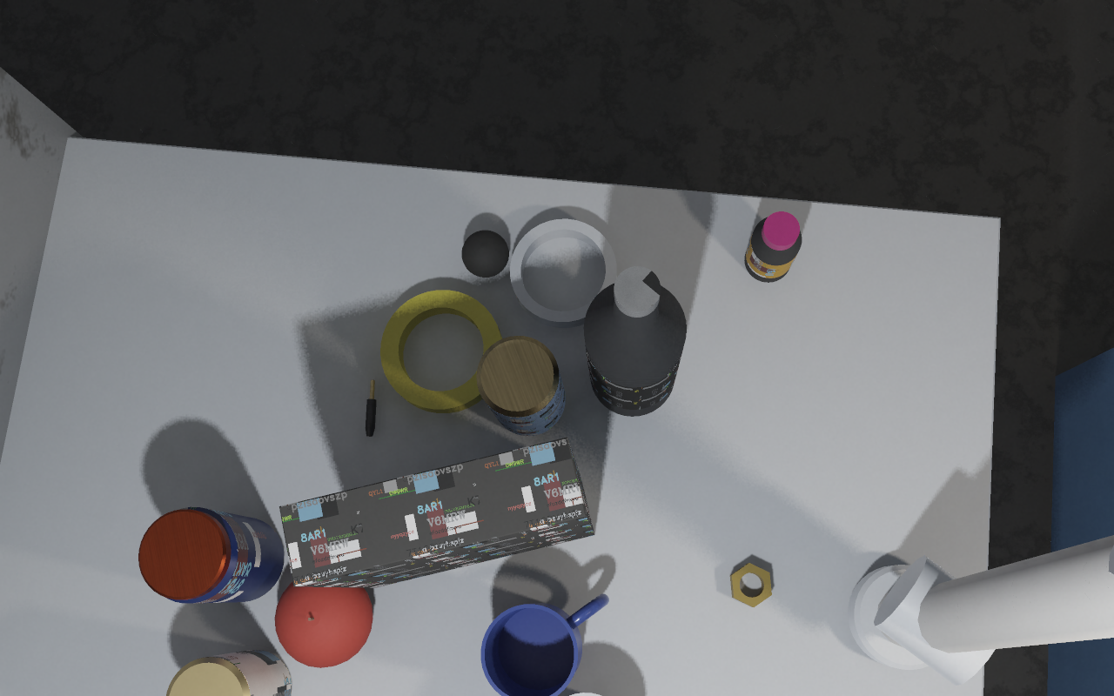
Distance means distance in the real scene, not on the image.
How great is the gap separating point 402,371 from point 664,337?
0.969 ft

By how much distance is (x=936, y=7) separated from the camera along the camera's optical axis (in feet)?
6.016

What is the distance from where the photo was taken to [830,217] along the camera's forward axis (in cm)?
105.8

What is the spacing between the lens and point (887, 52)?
182.2cm

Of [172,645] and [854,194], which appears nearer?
[172,645]

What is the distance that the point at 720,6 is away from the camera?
185.4 centimetres

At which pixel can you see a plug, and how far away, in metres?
[371,411], 1.035 metres

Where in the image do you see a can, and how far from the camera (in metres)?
(521, 384), 0.917 metres

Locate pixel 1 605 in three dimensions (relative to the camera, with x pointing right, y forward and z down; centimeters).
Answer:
(-49.1, 102.6, 22.7)

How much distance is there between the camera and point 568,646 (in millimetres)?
989

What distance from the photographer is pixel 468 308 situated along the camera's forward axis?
3.392 ft

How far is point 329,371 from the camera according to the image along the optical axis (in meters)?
1.054

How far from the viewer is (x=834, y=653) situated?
38.57 inches

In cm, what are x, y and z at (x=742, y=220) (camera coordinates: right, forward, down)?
(17.0, 106.2, -11.7)

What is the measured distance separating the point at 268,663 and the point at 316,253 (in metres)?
0.368

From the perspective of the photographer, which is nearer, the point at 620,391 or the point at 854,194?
the point at 620,391

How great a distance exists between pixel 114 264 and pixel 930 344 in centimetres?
75.2

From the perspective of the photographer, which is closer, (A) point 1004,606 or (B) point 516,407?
(A) point 1004,606

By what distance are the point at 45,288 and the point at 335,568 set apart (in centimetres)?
50.7
